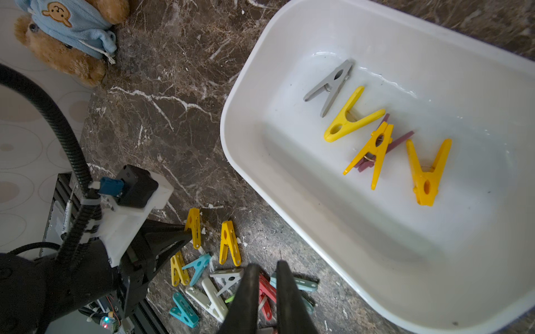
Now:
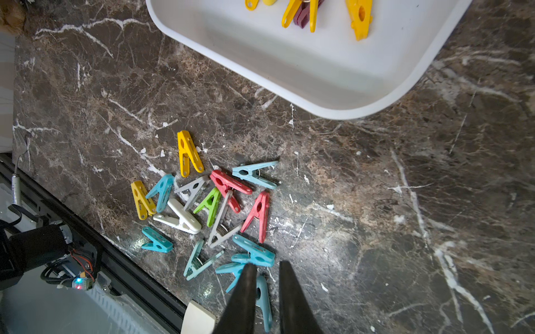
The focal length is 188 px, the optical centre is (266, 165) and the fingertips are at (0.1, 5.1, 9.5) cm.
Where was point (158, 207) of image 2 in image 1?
[192, 282]
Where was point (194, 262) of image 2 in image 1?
out of view
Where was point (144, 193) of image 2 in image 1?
[180, 262]
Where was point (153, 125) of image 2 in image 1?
[199, 202]
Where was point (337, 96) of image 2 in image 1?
[390, 249]
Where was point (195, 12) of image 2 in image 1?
[257, 122]
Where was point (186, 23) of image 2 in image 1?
[248, 137]
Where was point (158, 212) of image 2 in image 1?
[191, 285]
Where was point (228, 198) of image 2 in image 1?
[262, 306]
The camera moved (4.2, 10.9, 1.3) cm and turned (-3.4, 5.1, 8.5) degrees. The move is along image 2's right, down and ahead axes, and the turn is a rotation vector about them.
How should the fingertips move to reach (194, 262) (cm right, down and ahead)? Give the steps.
Match in image 1: out of view, so can't triangulate
Estimated depth ≈ 25.7 cm
Right of the camera ≈ -9.9 cm
Down from the camera ≈ 12.4 cm
From the fingertips = (right, down, depth) − fingertips = (-9.9, 12.4, 25.7) − (0.1, 5.1, 9.5) = (-10.0, 7.3, 16.2) cm
Would closing now pinch that exact spot? no
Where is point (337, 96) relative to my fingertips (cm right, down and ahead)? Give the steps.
Match in image 1: (390, 249)
Lens distortion: small, but non-square pixels can throw off triangulation
Estimated depth ≈ 18.0 cm
Right of the camera ≈ 6.8 cm
Down from the camera ≈ -6.2 cm
From the fingertips = (right, down, depth) − fingertips = (6.8, -6.2, 18.0) − (0.1, 5.1, 9.5) = (6.7, -11.3, 8.5) cm
Would closing now pinch that exact spot? no
